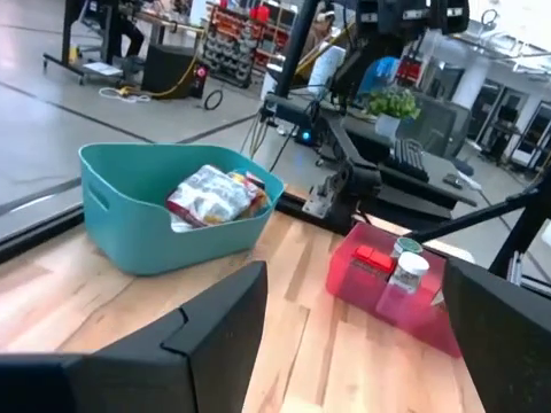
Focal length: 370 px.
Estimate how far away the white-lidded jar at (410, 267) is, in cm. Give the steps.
Actual span ≈ 5.4 cm
Endpoints: (401, 287), (417, 255)
Span in pixels = √((417 - 401)² + (287 - 255)²) = 36 px
Distance from the camera = focal length × actual span / span in pixels = 370 × 5.4 / 36 = 55.5 cm
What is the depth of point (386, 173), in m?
1.239
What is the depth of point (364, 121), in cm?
130.3
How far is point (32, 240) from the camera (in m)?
0.461
